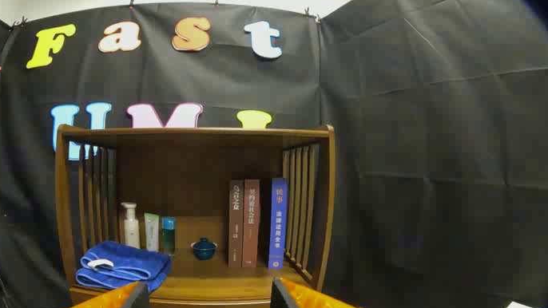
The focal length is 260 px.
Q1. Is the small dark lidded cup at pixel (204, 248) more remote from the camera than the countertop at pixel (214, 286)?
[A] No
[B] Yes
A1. B

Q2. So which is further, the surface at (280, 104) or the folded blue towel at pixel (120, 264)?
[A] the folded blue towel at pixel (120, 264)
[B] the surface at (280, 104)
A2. B

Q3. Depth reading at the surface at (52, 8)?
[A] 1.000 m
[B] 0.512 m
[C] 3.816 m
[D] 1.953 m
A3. A

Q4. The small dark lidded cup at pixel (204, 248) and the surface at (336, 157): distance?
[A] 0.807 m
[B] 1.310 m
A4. A

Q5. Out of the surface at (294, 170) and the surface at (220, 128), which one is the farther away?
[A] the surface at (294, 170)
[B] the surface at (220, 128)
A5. A

